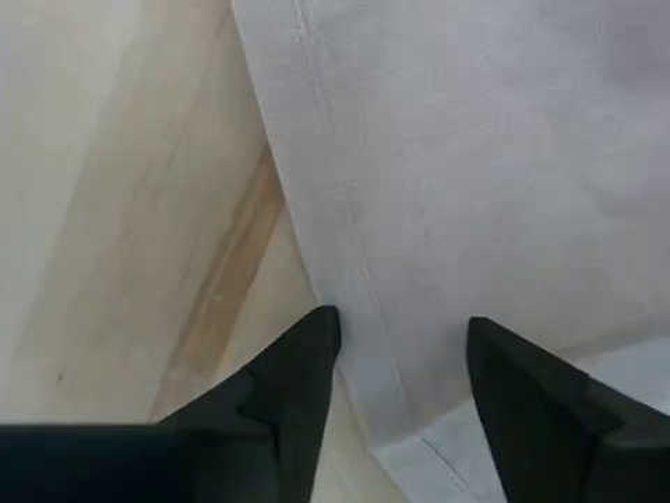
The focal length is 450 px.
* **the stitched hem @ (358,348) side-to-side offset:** 11 mm left
